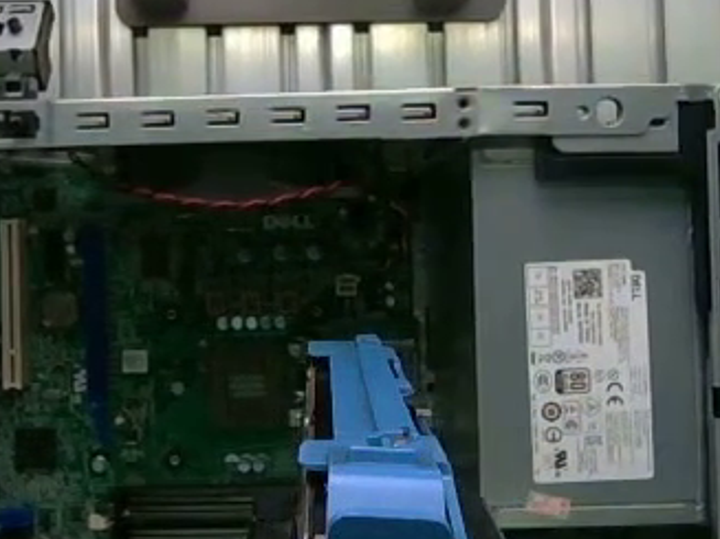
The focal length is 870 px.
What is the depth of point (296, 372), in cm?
44.7
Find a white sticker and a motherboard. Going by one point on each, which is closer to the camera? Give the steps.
White sticker: at (588, 335), depth ≈ 30.6 cm
Motherboard: at (192, 335), depth ≈ 44.8 cm
Depths: 30.6 < 44.8
Closer: white sticker
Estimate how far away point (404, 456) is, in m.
0.136
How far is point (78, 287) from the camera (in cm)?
44.7
